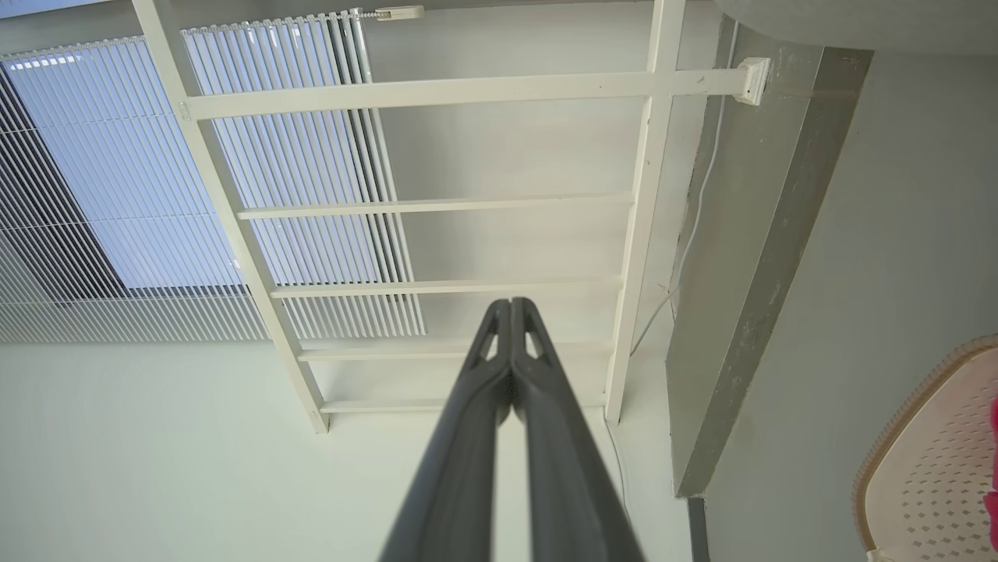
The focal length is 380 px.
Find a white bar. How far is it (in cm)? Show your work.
Location: (427, 205)
Opposite edges: (238, 213), (631, 197)
Size in pixels = sqrt((631 - 238)^2 + (213 - 197)^2) = 393 px
Real size ≈ 82.2 cm
Depth = focal length * real size / size in pixels = 380 * 82.2 / 393 = 79.5 cm
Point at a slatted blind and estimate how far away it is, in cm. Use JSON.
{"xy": [119, 266], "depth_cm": 118.1}
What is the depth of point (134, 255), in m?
1.158
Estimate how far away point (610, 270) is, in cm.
111.0
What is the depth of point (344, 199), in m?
0.929
